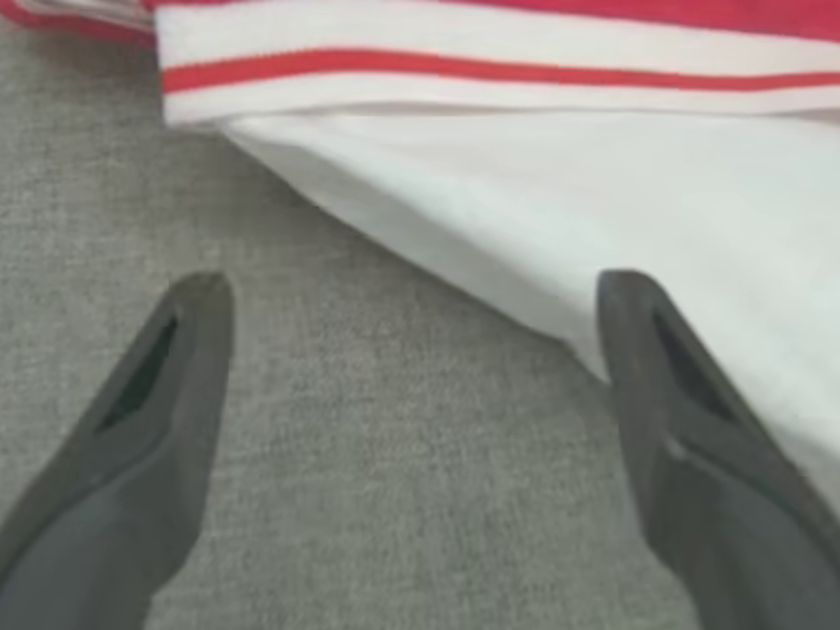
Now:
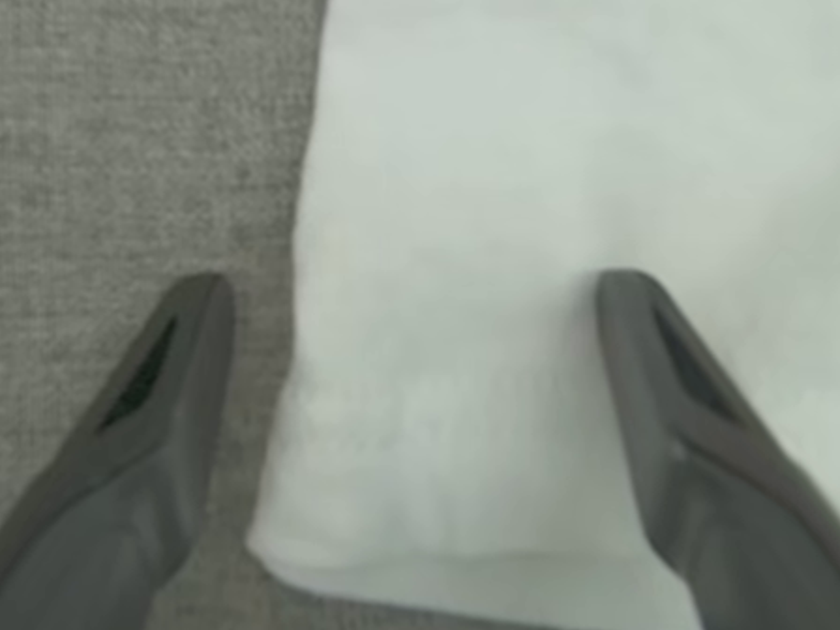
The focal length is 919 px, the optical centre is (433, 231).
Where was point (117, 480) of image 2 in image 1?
on the gripper
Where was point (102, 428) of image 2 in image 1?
on the gripper
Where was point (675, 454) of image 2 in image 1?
on the gripper
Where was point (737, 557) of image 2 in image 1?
on the gripper
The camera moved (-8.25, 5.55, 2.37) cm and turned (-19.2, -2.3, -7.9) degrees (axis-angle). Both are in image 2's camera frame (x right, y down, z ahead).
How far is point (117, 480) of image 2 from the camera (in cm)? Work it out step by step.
In image 1: it moves with the camera, so can't triangulate
Estimated depth ≈ 7.6 cm
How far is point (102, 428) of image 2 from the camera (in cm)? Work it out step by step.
In image 1: it moves with the camera, so can't triangulate
Estimated depth ≈ 8.1 cm
